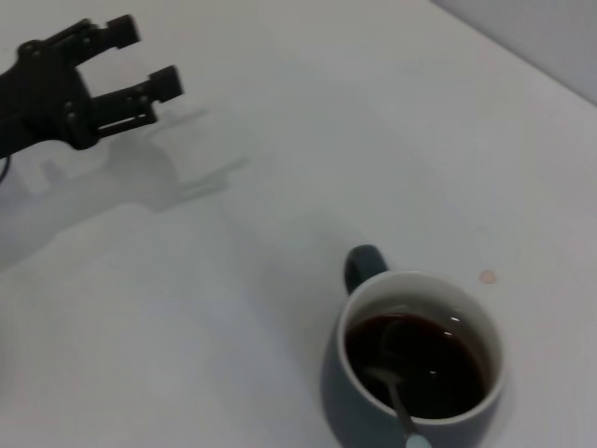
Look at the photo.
**Question:** Check if pixel (396, 92) is closer to camera than pixel (285, 393).
a) Yes b) No
**Answer:** b)

**Question:** Is pixel (274, 147) nearer to the point the photo was taken from than pixel (86, 124)?
a) Yes b) No
**Answer:** b)

**Question:** How far does the camera sit from pixel (261, 356)?
a) 152 centimetres b) 35 centimetres c) 57 centimetres d) 93 centimetres
**Answer:** b)

**Question:** Pixel (396, 92) and pixel (427, 138): distance?
a) 1 centimetre b) 3 centimetres c) 6 centimetres d) 13 centimetres
**Answer:** c)

**Question:** Say the depth of pixel (231, 208).
a) 83 centimetres b) 42 centimetres c) 21 centimetres d) 165 centimetres
**Answer:** b)

